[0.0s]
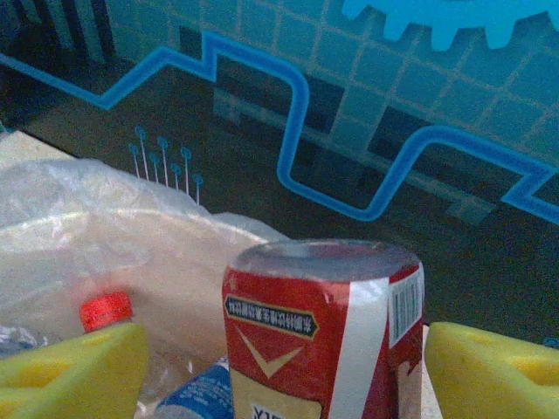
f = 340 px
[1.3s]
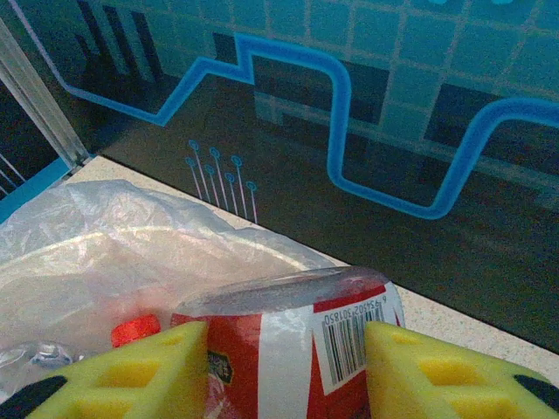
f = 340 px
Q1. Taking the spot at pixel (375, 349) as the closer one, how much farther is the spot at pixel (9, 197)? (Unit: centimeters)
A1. 54.4 cm

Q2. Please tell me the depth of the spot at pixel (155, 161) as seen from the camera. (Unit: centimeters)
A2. 56.9 cm

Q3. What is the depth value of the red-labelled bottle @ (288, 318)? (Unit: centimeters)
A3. 8.3 cm

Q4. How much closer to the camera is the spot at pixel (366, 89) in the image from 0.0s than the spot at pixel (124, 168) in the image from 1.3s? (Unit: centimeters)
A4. 33.7 cm

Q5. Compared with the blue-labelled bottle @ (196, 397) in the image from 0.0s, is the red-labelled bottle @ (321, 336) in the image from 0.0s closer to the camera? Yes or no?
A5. Yes

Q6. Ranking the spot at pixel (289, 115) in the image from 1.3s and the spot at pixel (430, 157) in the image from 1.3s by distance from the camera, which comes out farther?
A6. The spot at pixel (289, 115) in the image from 1.3s

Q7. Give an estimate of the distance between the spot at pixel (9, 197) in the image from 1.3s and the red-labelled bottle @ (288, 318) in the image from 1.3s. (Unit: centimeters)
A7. 74.1 cm

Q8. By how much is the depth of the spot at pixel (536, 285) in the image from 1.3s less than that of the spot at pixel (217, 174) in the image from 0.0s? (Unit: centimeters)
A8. 11.4 cm

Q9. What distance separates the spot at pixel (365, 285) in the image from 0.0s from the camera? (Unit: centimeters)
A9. 7.3 cm

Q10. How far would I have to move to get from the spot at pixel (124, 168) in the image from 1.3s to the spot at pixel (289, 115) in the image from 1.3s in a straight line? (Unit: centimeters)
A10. 41.5 cm

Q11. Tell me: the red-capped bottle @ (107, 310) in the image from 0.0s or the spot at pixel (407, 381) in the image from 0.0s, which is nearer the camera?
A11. The spot at pixel (407, 381) in the image from 0.0s

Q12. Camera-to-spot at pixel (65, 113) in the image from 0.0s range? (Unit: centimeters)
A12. 51.0 cm

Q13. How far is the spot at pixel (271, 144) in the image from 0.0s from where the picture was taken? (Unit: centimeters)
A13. 38.6 cm

